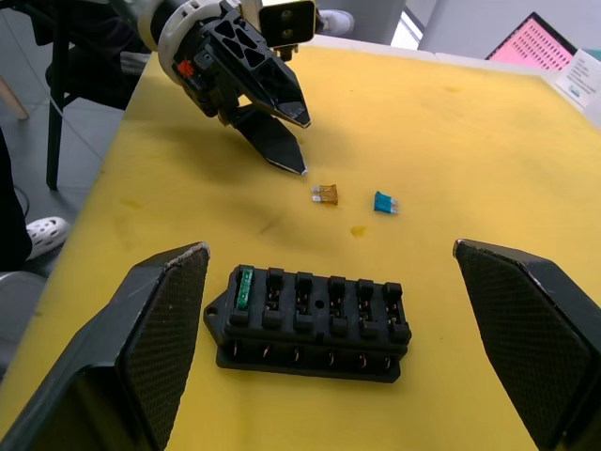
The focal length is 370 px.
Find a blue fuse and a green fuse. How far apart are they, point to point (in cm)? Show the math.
Blue fuse: at (385, 204), depth ≈ 28.1 cm
Green fuse: at (247, 272), depth ≈ 17.9 cm
Difference across the image ≈ 9.8 cm
Depth difference = 28.1 − 17.9 = 10.2 cm
Total distance = √(difference across the image² + depth difference²) = √(9.8² + 10.2²) = 14.1 cm
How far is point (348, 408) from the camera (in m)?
0.180
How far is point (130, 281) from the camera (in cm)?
7.0
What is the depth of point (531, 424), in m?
0.074
